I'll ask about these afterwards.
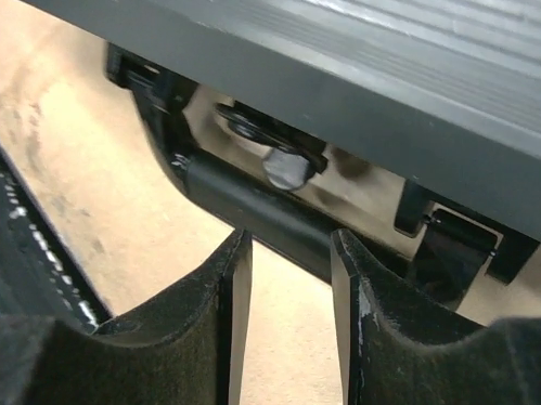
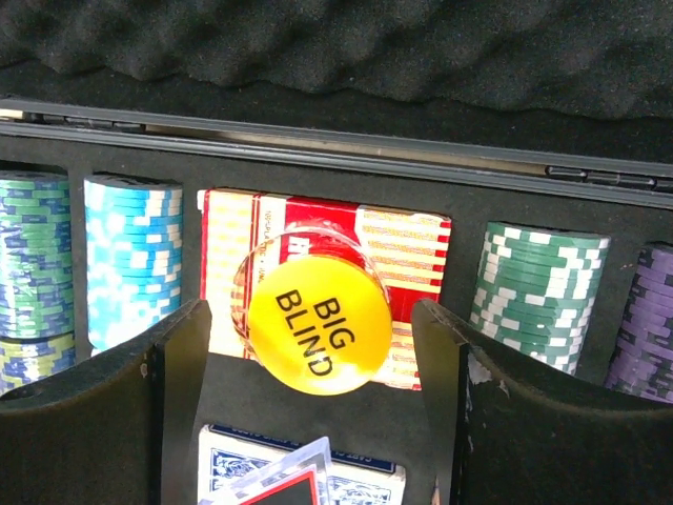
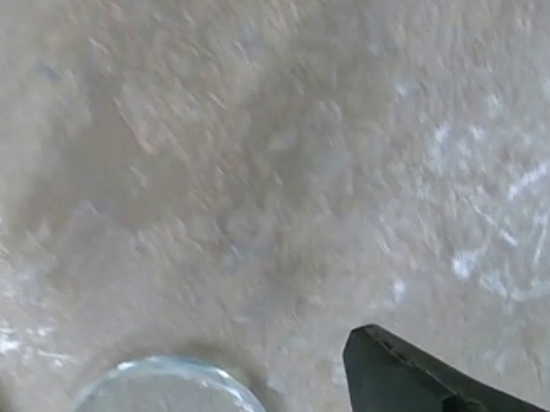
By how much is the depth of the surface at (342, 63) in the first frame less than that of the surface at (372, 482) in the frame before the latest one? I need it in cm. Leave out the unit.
10.4
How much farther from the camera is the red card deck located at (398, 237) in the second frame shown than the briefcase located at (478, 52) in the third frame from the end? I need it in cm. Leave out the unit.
5.4
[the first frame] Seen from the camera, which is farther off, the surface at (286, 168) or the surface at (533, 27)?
surface at (286, 168)
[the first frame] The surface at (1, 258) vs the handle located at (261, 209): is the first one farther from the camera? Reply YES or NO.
YES.
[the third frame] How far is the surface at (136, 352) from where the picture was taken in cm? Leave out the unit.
17.9
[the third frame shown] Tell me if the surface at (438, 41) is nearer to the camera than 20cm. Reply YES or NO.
YES.
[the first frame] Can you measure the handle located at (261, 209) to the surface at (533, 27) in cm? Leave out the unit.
10.4
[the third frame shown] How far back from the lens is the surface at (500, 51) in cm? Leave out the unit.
17.0
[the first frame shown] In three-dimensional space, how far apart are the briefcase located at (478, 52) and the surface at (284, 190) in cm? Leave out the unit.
8.1
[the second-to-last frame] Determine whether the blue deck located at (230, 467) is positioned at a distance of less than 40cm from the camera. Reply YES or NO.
YES.
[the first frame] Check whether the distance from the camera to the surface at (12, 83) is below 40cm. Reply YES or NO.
YES.
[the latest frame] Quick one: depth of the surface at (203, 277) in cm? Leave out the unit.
17.6
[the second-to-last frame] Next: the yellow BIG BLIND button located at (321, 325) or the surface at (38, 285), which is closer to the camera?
yellow BIG BLIND button located at (321, 325)
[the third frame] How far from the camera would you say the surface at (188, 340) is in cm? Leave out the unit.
18.0
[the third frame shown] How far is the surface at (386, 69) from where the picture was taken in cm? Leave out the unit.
16.9
